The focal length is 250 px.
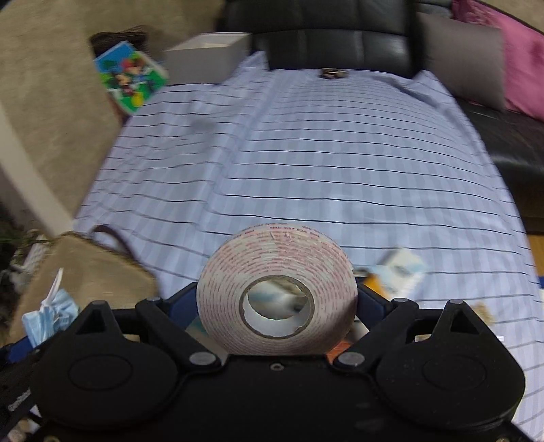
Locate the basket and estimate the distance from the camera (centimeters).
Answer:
[88,275], 31.6 centimeters

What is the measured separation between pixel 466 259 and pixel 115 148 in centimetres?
85.2

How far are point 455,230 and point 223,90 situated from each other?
2.042 feet

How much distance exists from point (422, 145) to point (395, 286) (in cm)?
34.2

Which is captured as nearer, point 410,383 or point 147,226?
point 410,383

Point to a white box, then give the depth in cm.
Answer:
(207, 57), 57.8 cm

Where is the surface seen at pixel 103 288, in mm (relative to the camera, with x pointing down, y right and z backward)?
(97, -267, -317)

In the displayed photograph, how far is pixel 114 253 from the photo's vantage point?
27.6cm

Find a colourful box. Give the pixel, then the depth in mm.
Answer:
(131, 76), 648 mm

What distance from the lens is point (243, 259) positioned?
0.12 metres

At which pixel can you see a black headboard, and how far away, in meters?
(326, 34), 0.838 meters

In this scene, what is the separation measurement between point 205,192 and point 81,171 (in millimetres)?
434

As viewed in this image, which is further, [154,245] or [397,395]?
[154,245]

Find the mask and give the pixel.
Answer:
[48,316]

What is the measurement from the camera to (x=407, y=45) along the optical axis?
769 millimetres

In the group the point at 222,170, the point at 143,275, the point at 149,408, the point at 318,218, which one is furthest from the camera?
the point at 222,170

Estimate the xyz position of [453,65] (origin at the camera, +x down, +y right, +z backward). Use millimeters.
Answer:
(-587, 647, -624)

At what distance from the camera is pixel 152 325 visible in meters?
0.07

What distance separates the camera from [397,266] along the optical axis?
0.29 meters

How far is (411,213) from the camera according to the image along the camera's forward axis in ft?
1.17

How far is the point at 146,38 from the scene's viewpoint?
2.643 feet

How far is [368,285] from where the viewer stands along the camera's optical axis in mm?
253
